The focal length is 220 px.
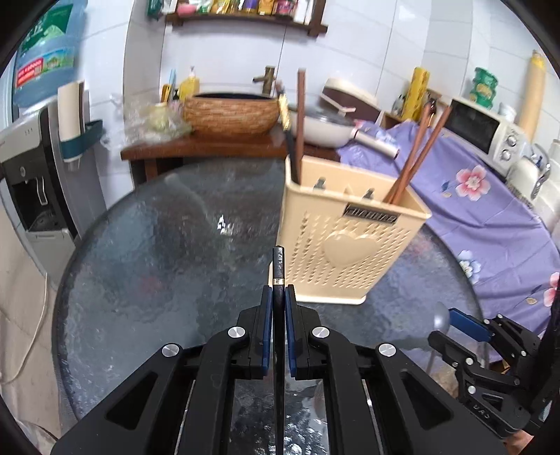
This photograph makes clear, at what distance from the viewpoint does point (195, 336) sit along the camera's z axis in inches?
8.06

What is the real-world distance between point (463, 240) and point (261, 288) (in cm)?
72.9

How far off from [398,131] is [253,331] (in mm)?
1182

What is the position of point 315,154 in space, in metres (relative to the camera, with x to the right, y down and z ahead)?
(0.125, -0.286, 0.714)

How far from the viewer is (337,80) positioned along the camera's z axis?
30.54 inches

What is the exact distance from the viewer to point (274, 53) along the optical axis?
76.6cm

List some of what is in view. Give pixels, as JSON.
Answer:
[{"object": "round glass table", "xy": [146, 252]}]

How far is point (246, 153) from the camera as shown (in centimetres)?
65.8

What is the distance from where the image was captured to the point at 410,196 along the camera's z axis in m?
0.201

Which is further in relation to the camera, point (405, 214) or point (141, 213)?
point (141, 213)

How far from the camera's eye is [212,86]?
0.831 meters

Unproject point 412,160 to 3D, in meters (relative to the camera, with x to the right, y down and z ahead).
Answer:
(0.149, -0.084, 0.197)

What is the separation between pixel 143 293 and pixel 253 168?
39.9 centimetres

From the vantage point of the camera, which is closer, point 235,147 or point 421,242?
point 421,242

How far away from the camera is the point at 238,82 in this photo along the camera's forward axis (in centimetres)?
84.3

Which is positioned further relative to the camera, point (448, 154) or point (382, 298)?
point (448, 154)

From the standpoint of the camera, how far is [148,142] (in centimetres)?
59.2

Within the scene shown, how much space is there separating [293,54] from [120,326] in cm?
119.5
